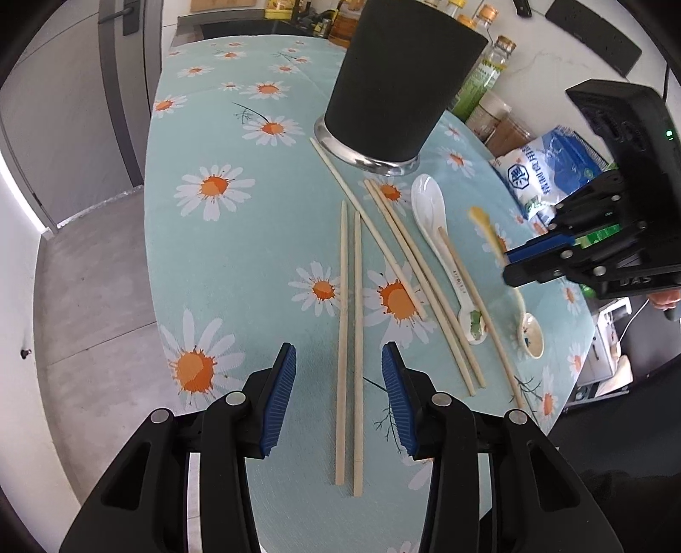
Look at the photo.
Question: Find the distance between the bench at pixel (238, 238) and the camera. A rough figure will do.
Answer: around 16cm

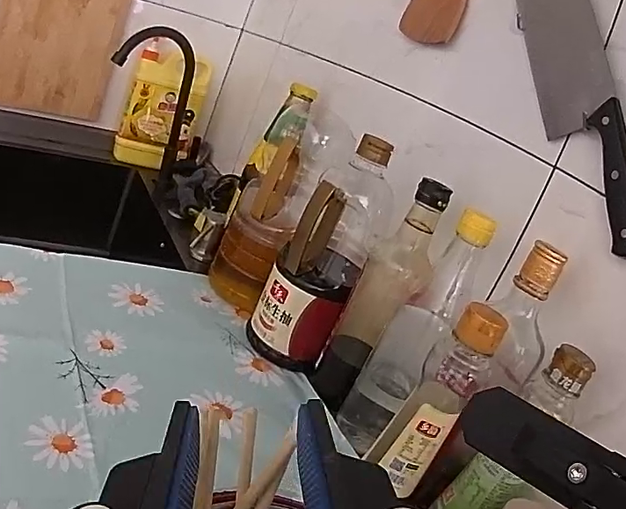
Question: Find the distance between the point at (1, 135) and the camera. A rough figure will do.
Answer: around 87cm

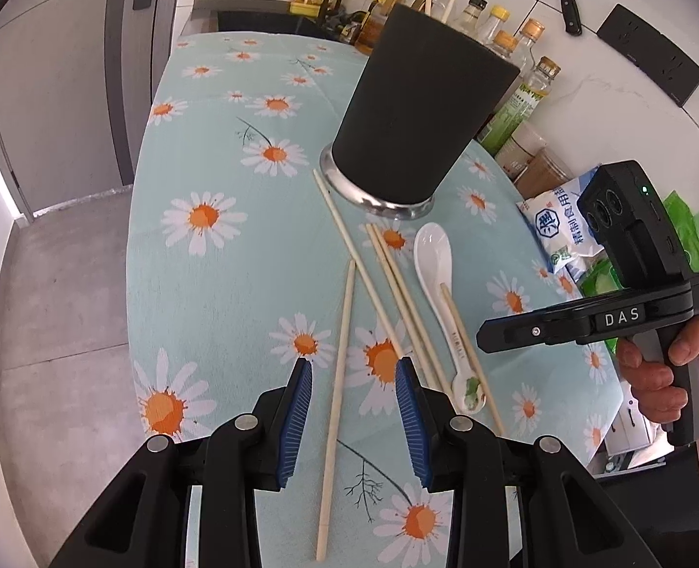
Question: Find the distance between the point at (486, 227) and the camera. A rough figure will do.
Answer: around 30cm

